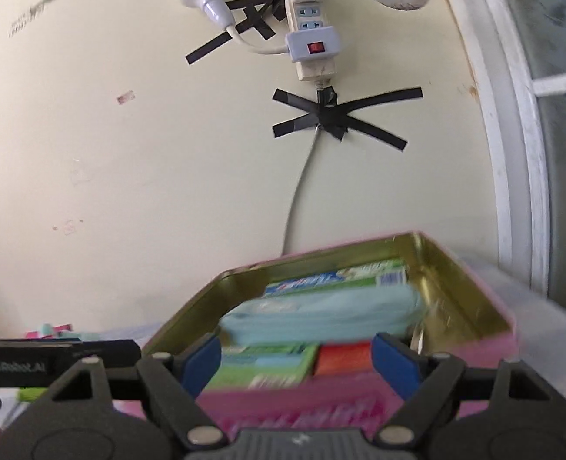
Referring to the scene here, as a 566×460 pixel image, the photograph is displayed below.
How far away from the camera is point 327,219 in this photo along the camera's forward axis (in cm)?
48.4

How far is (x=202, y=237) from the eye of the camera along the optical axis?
50.1cm

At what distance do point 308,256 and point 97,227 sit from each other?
37.0 cm

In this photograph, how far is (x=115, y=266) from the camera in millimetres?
520

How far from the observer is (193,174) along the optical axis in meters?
0.48

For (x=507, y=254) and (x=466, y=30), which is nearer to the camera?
(x=466, y=30)

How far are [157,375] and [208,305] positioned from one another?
0.35 meters

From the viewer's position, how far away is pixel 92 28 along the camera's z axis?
431 mm

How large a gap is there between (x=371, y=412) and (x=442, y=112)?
443 millimetres

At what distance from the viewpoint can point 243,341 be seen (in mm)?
326

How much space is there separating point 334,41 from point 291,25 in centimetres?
6.9

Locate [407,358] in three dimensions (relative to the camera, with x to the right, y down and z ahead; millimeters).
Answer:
(42, 43, 98)

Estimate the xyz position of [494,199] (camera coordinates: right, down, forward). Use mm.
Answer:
(346, -60, 455)

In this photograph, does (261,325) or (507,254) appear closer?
(261,325)

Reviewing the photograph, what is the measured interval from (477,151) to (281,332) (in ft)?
1.35

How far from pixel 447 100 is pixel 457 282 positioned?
0.31 metres

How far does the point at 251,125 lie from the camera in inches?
18.20

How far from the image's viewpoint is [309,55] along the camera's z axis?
14.92 inches

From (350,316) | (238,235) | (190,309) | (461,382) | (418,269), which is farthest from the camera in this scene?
(238,235)

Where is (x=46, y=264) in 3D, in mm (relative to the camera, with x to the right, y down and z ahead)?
(-482, 53, 530)

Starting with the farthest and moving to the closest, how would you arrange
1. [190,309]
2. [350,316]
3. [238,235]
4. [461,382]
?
[238,235] → [190,309] → [350,316] → [461,382]

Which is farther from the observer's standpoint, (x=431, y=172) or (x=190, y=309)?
(x=431, y=172)

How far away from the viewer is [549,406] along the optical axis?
0.05 meters
